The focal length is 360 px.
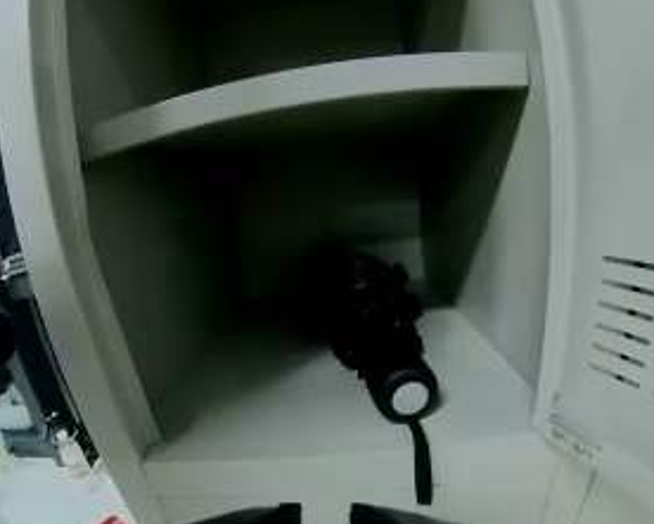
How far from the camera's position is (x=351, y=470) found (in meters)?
0.178

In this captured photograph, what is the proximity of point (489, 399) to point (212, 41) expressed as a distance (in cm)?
60.8

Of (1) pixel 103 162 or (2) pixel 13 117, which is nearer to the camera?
(2) pixel 13 117

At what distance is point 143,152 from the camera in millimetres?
300

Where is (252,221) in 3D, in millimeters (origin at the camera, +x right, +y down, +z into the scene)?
(-119, -66, 571)

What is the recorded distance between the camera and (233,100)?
0.653 ft

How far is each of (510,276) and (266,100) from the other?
20.4cm

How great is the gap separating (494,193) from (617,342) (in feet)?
0.520

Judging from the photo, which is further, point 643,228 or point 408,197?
point 408,197

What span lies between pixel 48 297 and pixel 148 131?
113 millimetres

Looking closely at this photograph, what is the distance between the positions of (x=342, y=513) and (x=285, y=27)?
61.5 cm

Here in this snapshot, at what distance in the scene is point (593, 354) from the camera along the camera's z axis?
152mm

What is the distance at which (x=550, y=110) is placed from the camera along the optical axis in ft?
0.468

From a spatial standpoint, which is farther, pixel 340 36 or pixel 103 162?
pixel 340 36

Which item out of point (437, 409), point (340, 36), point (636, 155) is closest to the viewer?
point (636, 155)

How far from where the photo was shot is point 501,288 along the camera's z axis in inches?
10.71

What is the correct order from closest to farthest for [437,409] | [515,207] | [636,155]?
[636,155] → [437,409] → [515,207]

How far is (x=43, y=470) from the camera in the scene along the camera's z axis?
3.137 feet

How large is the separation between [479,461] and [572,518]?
10.9cm

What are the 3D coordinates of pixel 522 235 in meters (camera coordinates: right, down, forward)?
(0.131, -0.021, 0.227)

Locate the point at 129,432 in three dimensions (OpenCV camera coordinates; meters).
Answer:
(-0.121, 0.099, 0.183)

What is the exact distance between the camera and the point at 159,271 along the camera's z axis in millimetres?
303

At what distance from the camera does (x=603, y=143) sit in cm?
13.8
